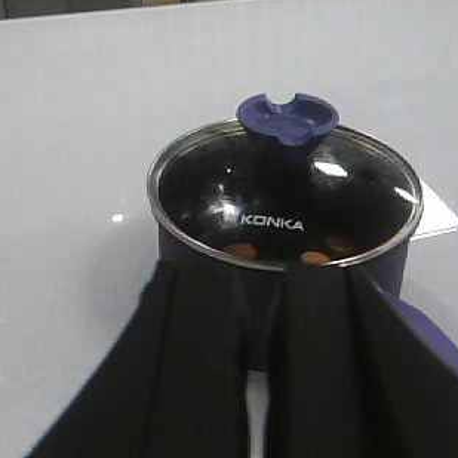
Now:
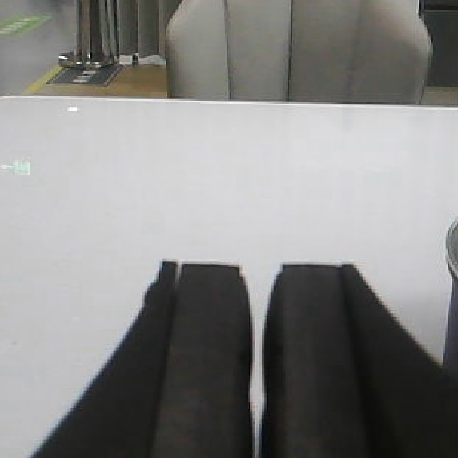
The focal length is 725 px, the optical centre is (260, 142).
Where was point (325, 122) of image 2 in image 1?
[41, 38]
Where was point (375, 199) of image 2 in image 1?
[98, 120]
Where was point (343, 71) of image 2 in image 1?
out of view
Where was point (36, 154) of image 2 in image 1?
out of view
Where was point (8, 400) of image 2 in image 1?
out of view
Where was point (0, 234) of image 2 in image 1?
out of view
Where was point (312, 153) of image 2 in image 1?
[31, 77]
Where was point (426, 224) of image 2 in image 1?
[146, 138]
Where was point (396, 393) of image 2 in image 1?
on the gripper
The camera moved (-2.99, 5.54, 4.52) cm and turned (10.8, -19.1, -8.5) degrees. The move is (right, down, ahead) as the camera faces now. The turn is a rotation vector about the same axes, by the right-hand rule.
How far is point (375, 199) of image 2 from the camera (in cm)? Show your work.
Same point in image 1: (98, 120)
Lens distortion: small
Without the rotation = (98, 120) rotated by (-10.8, 19.1, 8.5) degrees = (337, 252)
Shift in y = 252 − 199 = 53 px
Pixels from centre = 252 − 142 = 110 px
Depth = (focal length × move down − pixels from centre × move ahead) / shift = (725 × 5.54 − 110 × 4.52) / 53 = (4016.5 − 497.2) / 53 = 3519.3 / 53 = 66.4 cm
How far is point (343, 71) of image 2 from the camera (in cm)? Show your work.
Same point in image 1: out of view, so can't triangulate
Depth by eye ≈ 137.0 cm
